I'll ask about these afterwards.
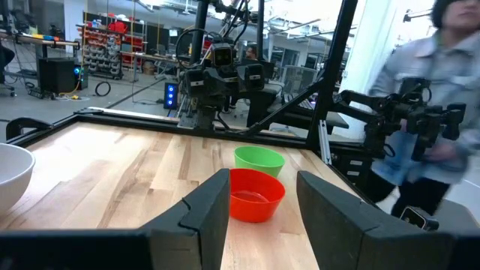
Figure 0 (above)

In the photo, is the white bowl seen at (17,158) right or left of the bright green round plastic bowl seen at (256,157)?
left
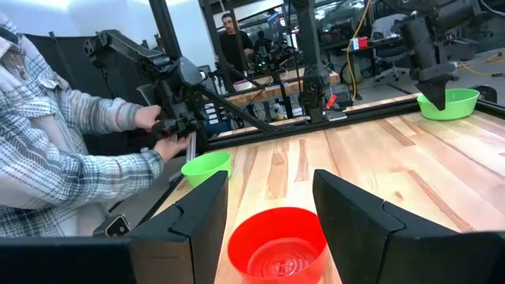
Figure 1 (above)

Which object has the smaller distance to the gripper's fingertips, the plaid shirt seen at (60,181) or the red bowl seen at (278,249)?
the red bowl
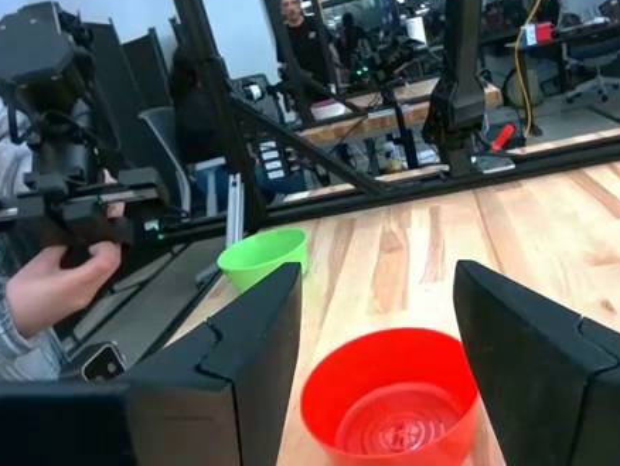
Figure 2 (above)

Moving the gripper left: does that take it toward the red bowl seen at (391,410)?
no
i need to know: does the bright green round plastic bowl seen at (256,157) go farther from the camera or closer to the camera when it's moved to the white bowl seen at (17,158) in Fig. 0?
closer
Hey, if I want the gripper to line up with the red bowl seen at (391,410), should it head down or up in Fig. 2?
down
